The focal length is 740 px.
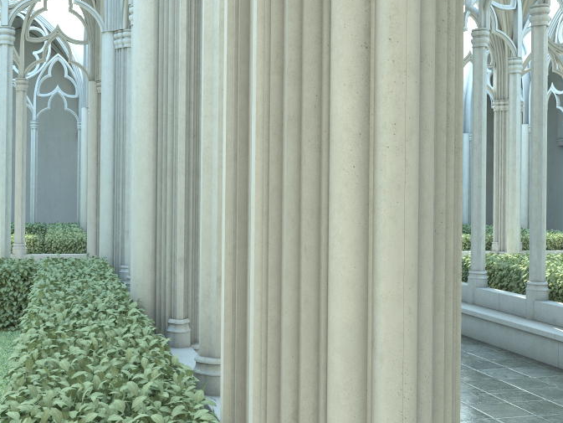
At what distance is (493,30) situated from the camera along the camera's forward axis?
1205 centimetres

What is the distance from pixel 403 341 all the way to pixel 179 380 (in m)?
1.55

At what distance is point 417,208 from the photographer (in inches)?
83.4

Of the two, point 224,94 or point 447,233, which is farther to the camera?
point 224,94

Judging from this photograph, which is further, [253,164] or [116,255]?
[116,255]

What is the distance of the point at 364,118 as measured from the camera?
214 centimetres

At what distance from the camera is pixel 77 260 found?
31.6 ft

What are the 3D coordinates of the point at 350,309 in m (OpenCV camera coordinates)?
(0.20, 0.28, 2.15)

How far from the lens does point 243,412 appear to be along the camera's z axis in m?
2.66

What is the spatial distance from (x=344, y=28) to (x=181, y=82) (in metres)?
3.74

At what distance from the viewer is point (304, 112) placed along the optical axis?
7.21 feet

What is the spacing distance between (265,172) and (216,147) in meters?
2.18

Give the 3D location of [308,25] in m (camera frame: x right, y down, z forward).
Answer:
(0.08, -0.55, 2.19)

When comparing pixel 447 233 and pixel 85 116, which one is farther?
pixel 85 116

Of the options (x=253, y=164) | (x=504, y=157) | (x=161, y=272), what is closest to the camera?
(x=253, y=164)

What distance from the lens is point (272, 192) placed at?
2247 mm

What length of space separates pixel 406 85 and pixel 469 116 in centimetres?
2496

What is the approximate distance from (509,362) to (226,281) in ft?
20.9

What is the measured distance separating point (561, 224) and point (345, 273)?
91.7 ft

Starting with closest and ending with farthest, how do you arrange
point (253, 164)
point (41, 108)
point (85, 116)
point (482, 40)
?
point (253, 164), point (482, 40), point (85, 116), point (41, 108)

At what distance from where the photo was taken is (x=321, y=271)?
220cm

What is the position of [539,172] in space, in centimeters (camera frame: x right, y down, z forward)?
(303, -47, 894)

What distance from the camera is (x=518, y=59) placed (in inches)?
479
